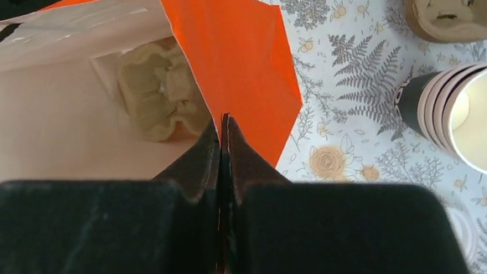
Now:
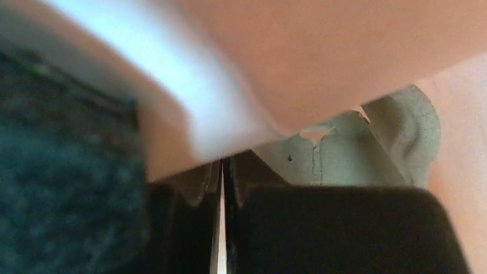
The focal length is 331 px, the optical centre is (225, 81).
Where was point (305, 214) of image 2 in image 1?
on the gripper
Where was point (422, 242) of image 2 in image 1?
on the gripper
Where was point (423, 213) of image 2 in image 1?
on the gripper
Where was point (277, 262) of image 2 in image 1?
on the gripper
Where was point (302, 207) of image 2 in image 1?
on the gripper
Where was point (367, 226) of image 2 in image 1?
on the gripper
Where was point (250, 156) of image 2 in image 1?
on the gripper
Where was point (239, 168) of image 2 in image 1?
on the gripper
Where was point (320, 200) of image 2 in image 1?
on the gripper
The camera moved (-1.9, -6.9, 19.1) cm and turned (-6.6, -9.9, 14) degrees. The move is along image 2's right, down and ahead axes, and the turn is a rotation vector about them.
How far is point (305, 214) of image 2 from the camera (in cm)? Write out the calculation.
Match in image 1: it moves with the camera, so can't triangulate
Estimated depth ~ 3.2 cm
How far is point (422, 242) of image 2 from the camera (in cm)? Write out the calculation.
Match in image 1: it moves with the camera, so can't triangulate
Estimated depth ~ 3.0 cm
